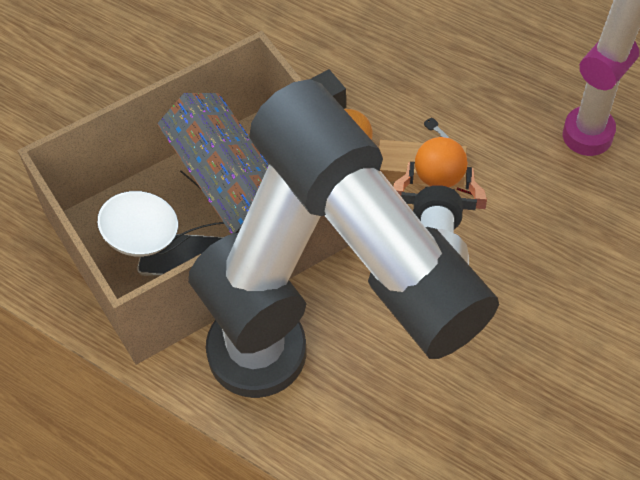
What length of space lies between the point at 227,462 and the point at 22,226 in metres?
0.913

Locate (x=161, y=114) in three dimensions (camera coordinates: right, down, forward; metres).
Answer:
(-0.237, -0.188, 1.703)

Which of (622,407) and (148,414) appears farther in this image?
(148,414)

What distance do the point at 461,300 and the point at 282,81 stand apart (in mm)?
563

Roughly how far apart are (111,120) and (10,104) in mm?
297

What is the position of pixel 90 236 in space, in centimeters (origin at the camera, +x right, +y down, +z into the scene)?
(-34.6, -0.5, 171.9)

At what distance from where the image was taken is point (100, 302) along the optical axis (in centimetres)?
162.0

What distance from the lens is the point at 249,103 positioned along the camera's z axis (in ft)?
5.921

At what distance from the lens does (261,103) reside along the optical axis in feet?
5.980

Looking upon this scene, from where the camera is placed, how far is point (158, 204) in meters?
1.655

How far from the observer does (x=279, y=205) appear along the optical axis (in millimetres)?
1315

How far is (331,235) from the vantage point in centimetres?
164.6

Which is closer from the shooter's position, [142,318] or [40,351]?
[142,318]

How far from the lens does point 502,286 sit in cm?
165.8

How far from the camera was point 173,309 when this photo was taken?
1.551 metres

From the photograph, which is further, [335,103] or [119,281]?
[119,281]

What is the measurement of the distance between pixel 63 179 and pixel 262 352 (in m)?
0.420
